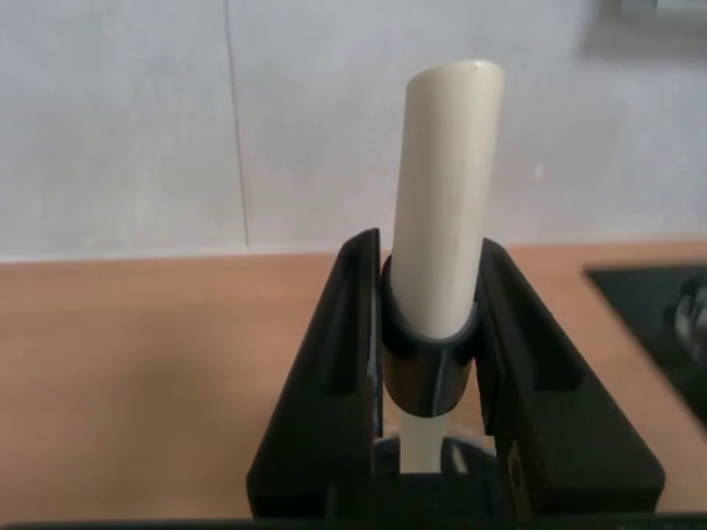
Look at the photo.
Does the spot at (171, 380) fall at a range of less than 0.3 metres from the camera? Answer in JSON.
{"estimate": false}
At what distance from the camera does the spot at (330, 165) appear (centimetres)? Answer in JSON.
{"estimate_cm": 65.8}
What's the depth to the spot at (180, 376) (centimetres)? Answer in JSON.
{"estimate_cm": 51.0}
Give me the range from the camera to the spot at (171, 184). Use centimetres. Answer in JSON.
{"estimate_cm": 63.8}
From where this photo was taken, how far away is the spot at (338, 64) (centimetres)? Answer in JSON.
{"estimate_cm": 57.2}
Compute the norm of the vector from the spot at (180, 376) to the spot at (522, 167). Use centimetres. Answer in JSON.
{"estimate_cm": 55.8}
